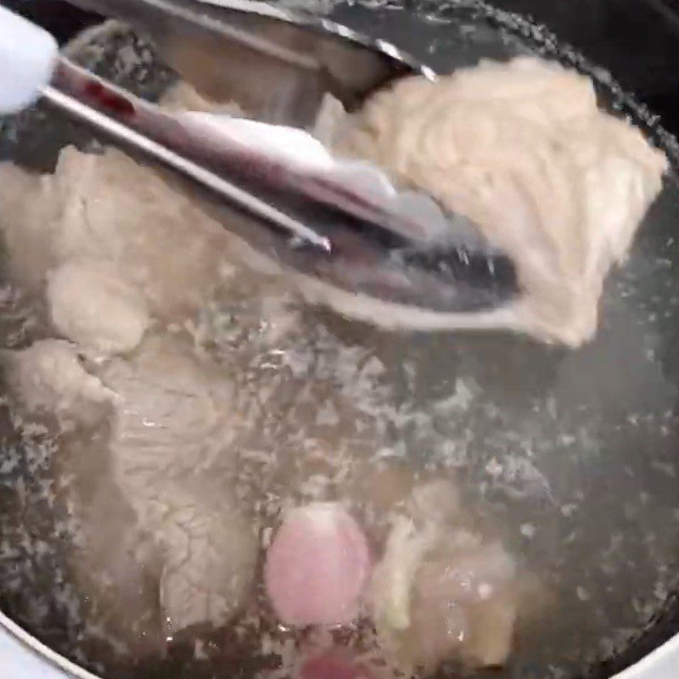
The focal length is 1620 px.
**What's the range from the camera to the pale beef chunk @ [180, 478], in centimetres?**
About 49.8 cm.

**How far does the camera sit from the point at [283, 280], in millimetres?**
About 520 mm.

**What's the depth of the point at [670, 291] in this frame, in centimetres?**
About 53.0 cm.

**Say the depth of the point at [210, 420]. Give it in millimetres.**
About 506 mm.

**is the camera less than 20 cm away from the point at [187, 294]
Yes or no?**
No.

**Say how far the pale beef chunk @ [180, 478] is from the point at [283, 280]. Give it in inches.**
About 2.9 in.

